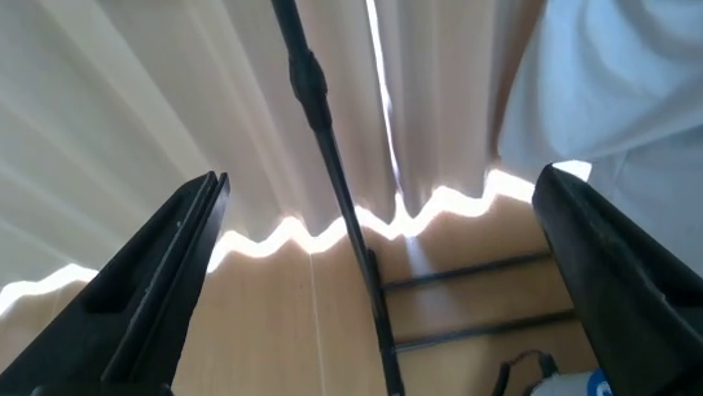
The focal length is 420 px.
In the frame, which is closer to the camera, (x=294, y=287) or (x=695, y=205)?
(x=695, y=205)

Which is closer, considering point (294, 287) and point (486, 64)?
point (486, 64)

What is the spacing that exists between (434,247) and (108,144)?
764 millimetres

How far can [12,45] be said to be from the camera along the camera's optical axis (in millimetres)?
543

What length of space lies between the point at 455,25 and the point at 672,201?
1.414ft

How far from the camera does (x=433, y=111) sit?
77.2 centimetres

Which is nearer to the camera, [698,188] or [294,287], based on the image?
[698,188]

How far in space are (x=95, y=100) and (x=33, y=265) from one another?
69.9 cm

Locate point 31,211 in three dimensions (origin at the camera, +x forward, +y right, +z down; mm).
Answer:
(856, -670, 28)

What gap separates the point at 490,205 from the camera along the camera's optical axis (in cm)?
110.7

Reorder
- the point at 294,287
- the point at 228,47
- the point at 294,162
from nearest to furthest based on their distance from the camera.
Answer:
1. the point at 228,47
2. the point at 294,162
3. the point at 294,287

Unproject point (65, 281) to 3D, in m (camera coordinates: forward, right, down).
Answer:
(1.174, -0.821, 0.239)

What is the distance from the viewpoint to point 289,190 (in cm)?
86.8

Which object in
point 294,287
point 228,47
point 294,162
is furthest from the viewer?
point 294,287

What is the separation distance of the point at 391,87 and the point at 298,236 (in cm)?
56.1

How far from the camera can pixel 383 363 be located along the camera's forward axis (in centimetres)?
94.1

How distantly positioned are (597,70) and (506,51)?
0.15 meters

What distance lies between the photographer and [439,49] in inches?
25.78

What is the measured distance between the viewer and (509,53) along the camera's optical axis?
2.186 ft

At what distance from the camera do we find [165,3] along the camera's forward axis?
0.51m

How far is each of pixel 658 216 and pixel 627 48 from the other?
0.31 meters

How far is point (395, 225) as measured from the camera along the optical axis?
3.537 feet

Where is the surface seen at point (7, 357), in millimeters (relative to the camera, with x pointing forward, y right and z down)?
(1135, -961, 447)
